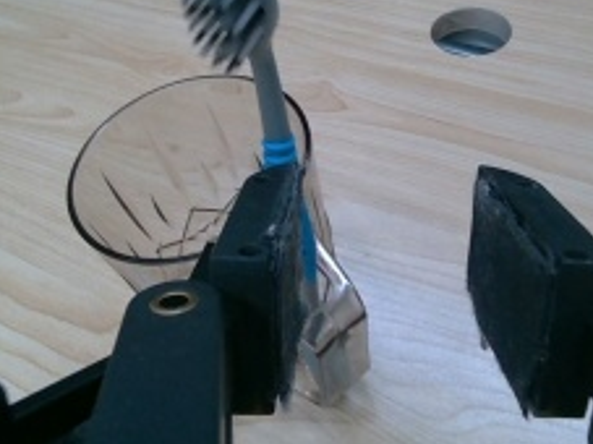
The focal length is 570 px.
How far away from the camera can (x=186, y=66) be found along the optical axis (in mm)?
374

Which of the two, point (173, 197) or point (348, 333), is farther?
point (173, 197)

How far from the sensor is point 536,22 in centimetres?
33.8

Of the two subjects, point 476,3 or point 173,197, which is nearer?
point 173,197

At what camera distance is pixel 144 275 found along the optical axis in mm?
163

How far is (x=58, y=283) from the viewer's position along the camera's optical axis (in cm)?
28.9

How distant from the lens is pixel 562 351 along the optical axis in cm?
7.5

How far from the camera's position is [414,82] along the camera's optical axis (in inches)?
12.83

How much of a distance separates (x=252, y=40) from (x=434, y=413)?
16.6 cm

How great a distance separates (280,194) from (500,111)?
24.3cm

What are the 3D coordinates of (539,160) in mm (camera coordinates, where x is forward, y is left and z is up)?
(277, -123, 31)

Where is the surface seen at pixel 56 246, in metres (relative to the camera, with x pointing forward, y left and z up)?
(0.303, 0.123, -0.012)

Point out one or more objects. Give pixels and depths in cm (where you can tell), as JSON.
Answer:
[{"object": "glass", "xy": [168, 186]}, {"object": "toothbrush", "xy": [239, 24], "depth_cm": 10.3}]

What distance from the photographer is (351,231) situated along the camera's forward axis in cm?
27.3

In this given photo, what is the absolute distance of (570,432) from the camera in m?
0.203

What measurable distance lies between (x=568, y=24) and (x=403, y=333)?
8.92 inches
